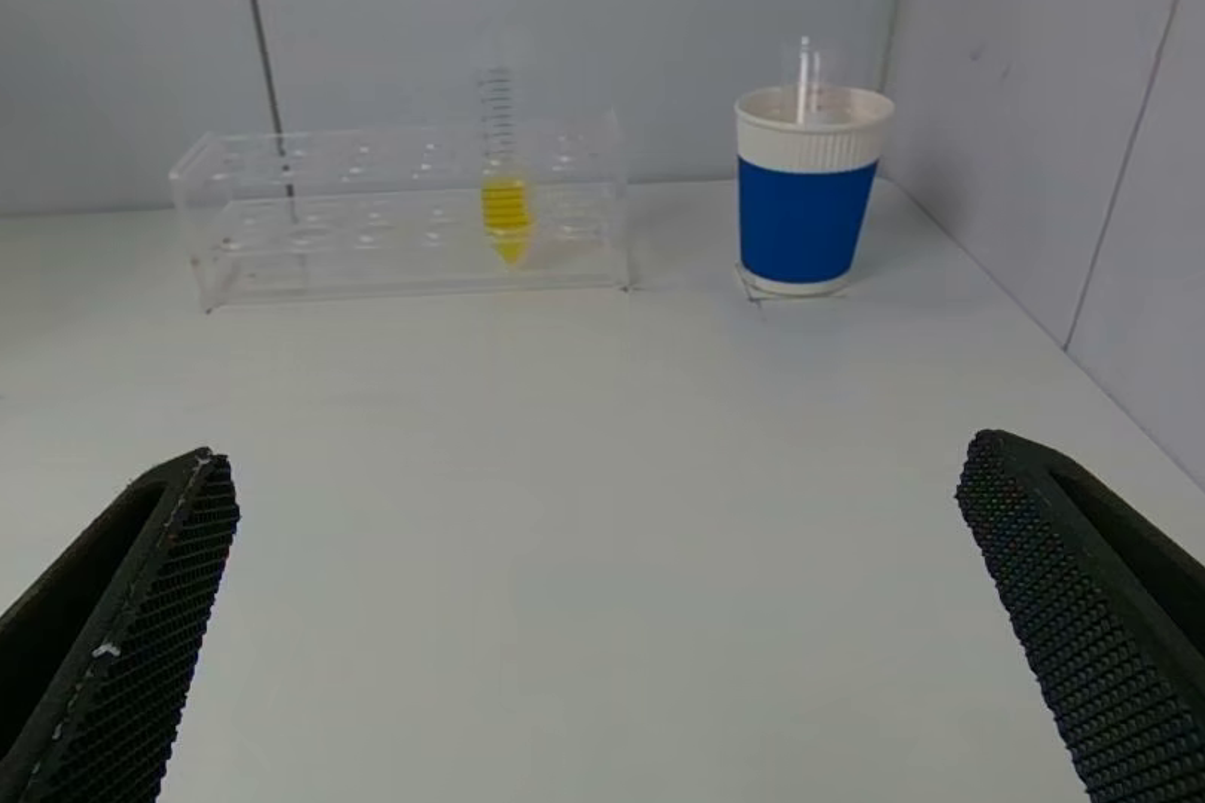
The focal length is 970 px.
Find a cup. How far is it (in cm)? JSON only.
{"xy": [810, 153], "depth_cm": 45.8}
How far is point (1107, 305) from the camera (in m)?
0.422
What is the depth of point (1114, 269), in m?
0.415
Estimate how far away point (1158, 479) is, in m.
0.372
